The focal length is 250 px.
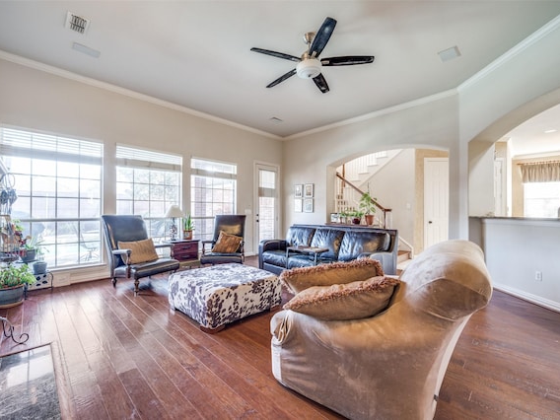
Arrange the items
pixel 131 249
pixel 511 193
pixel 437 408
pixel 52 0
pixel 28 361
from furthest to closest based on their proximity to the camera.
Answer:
1. pixel 511 193
2. pixel 131 249
3. pixel 52 0
4. pixel 28 361
5. pixel 437 408

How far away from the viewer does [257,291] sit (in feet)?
8.91

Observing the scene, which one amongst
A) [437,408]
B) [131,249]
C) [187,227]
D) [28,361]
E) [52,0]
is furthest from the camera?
[187,227]

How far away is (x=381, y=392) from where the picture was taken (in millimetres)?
1269

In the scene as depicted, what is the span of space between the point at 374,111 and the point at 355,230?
2.64 m

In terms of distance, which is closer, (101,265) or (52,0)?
(52,0)

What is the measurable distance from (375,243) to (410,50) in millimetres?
2523

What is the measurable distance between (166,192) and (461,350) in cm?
486

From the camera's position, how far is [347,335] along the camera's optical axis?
1.34 m

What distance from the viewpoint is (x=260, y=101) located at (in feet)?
15.3

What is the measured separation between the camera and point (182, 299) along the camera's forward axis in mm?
2679

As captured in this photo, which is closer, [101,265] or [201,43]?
[201,43]

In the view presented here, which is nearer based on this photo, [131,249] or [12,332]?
[12,332]

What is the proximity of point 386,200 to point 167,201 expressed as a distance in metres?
5.24

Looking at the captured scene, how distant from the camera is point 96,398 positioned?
1520 millimetres

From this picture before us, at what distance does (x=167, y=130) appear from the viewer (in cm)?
481

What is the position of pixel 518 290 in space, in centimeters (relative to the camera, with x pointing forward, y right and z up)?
(351, 323, -109)

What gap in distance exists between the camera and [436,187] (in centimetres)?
613

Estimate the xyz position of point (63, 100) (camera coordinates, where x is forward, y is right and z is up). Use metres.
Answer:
(3.72, -3.26, 1.65)

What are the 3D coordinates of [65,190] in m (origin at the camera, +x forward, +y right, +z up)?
(3.80, -3.30, 0.29)

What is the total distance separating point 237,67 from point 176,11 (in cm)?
109

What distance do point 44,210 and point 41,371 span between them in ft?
9.20

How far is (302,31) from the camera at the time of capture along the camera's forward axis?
282 centimetres
